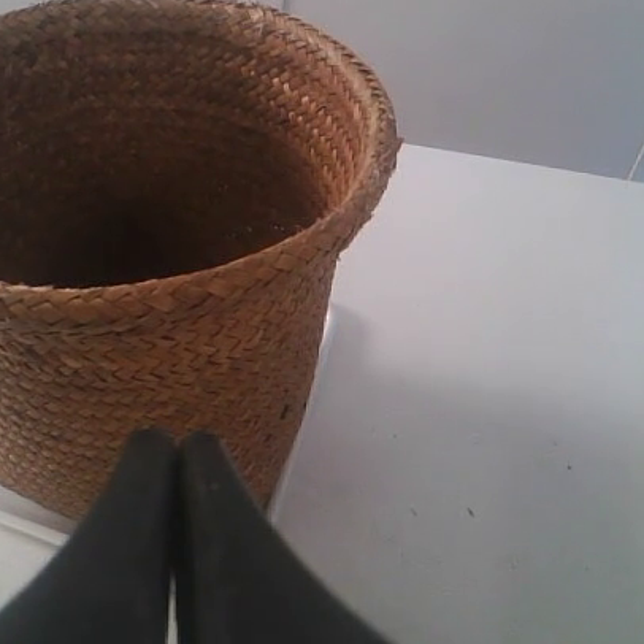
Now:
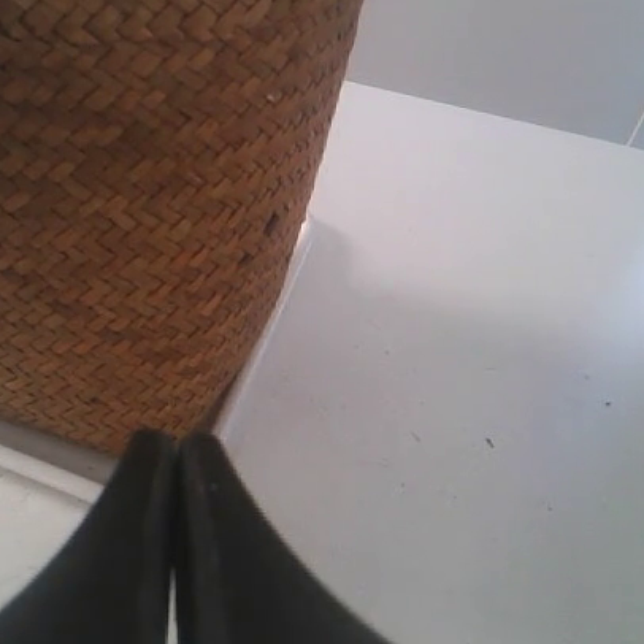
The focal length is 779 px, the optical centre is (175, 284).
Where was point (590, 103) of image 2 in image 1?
[611, 97]
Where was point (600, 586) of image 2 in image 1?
[544, 627]
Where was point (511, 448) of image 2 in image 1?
[488, 515]
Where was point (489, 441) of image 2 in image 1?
[470, 511]
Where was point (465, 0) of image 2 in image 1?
[482, 16]
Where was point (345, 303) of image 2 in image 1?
[362, 390]
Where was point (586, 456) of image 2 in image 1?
[546, 517]
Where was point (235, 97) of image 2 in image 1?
[246, 372]
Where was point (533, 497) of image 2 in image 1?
[501, 557]
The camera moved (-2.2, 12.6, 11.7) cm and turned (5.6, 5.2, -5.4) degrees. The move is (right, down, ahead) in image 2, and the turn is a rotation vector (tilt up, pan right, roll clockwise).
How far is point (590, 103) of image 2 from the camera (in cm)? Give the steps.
In image 1: (611, 97)
Lens distortion: small
With the camera's turn undone = (611, 97) rotated by (-5.6, -5.2, 5.4) degrees = (528, 218)
Parallax in y = 218 − 103 = 115 px
Pixels from centre = 218 − 284 = -66 px
Depth = (focal length × move down − pixels from centre × move ahead) ÷ parallax = (779 × 12.6 − (-66) × 11.7) ÷ 115 = (9815.4 − (-772.2)) ÷ 115 = 10587.6 ÷ 115 = 92.1 cm
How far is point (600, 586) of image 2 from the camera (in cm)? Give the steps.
In image 1: (544, 627)
Lens distortion: small
With the camera's turn undone = (544, 627) rotated by (-5.6, -5.2, 5.4) degrees = (440, 738)
Parallax in x = 440 − 600 = -160 px
Pixels from centre = 440 − 175 = 265 px
Depth = (focal length × move right − pixels from centre × move ahead) ÷ parallax = (779 × (-2.2) − 265 × 11.7) ÷ (-160) = (-1713.8 − 3100.5) ÷ (-160) = -4814.3 ÷ (-160) = 30.1 cm
